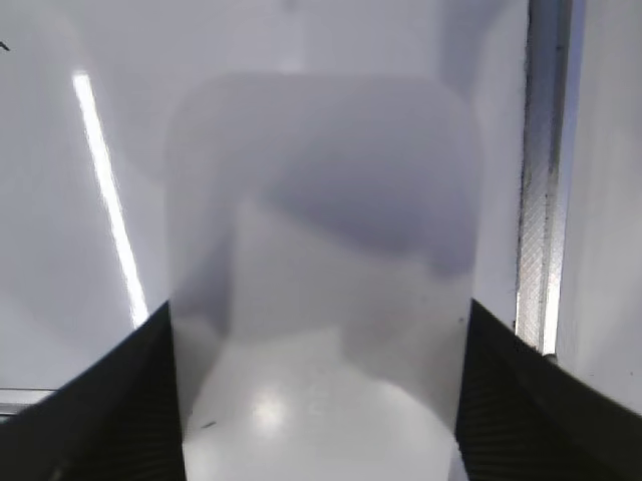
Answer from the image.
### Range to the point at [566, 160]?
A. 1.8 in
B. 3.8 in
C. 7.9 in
C

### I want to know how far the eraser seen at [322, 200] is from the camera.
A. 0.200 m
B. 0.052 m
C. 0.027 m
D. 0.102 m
D

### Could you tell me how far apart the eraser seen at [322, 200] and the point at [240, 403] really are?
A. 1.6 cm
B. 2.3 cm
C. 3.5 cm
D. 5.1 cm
D

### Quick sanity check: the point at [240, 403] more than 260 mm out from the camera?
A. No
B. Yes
A

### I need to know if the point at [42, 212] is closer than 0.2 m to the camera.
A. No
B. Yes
A

